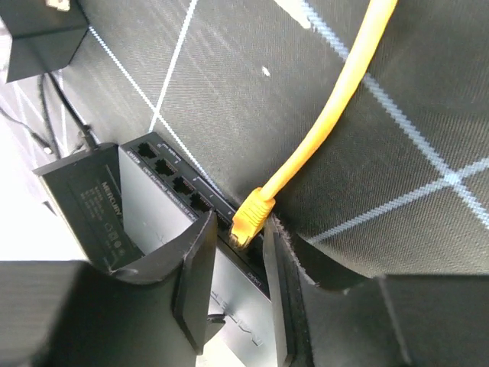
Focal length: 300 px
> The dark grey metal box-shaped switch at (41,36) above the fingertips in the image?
yes
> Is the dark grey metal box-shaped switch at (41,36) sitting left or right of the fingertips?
left
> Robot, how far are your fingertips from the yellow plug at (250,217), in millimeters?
12mm
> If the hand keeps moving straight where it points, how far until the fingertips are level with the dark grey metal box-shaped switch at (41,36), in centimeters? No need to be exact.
9cm
